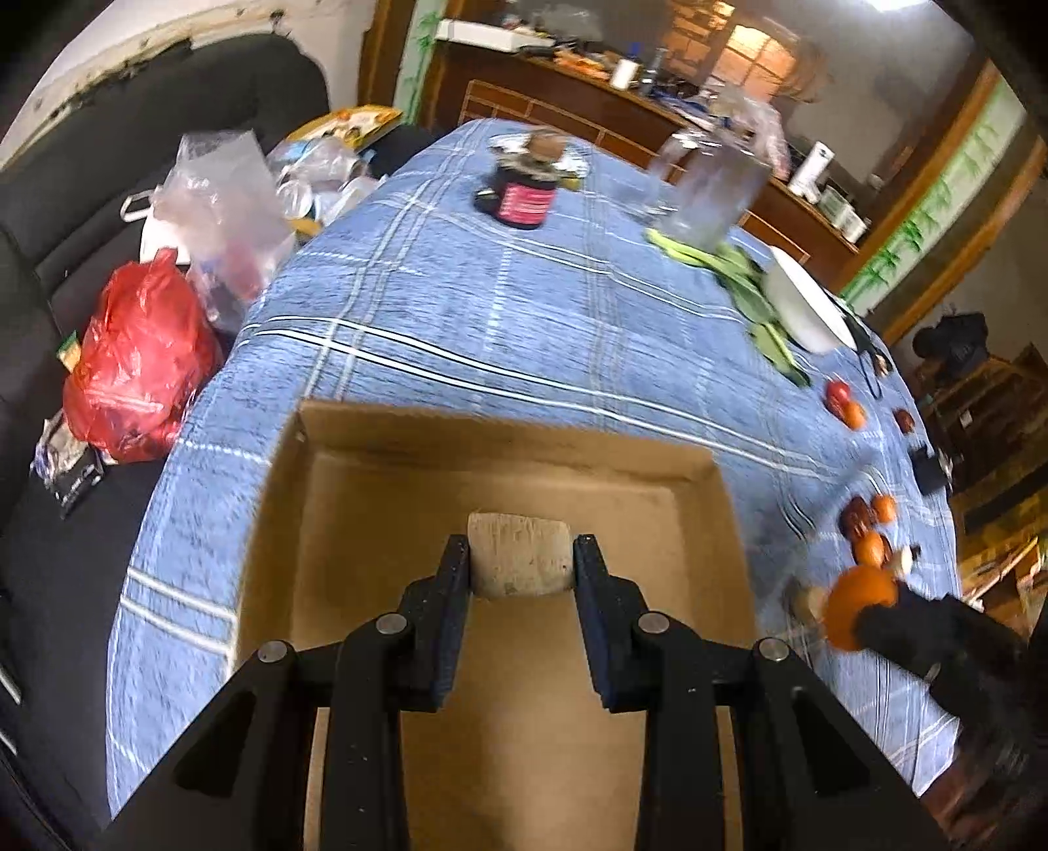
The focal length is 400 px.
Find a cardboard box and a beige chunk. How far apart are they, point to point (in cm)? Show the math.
Cardboard box: pixel (522, 763), depth ≈ 12.6 cm
Beige chunk: pixel (518, 556), depth ≈ 10.7 cm
Difference across the image ≈ 10.0 cm
Depth difference = 12.6 − 10.7 = 1.9 cm
Distance = √(difference across the image² + depth difference²) = √(10.0² + 1.9²) = 10.2 cm
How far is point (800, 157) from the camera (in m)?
0.61
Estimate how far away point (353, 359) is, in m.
0.19
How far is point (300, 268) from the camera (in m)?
0.21
